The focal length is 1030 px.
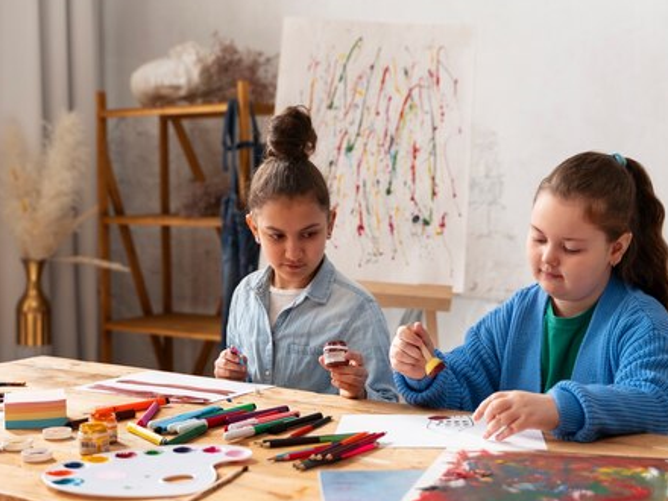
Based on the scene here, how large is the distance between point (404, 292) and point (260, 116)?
3.24 feet

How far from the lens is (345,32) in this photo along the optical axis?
3270 millimetres

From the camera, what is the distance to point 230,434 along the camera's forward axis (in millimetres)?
1371

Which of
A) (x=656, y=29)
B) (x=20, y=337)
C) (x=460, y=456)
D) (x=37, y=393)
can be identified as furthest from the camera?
(x=20, y=337)

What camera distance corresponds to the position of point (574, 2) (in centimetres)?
311

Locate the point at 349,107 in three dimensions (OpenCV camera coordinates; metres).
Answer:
(0.05, -0.45, 3.26)

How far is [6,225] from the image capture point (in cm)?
372

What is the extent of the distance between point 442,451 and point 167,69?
8.28 feet

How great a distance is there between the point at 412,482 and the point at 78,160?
9.35 feet

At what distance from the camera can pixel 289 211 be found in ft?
6.49

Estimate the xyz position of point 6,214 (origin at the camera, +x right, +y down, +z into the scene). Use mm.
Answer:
(-1141, -124, 3597)

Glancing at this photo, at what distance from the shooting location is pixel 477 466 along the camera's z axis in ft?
3.98

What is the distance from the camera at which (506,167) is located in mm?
3251

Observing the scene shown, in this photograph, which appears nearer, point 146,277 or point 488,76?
point 488,76

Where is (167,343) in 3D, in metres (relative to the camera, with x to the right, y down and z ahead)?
(-0.67, 0.37, 4.12)

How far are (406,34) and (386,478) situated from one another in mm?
2215

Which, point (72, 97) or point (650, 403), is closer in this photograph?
point (650, 403)

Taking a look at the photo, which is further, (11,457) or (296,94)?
(296,94)

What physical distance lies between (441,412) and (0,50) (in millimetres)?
2733

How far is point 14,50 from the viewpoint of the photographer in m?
3.76

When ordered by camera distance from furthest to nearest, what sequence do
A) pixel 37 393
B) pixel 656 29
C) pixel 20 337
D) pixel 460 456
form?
pixel 20 337 → pixel 656 29 → pixel 37 393 → pixel 460 456

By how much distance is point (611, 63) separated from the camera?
3.07m

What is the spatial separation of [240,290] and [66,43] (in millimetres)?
2152
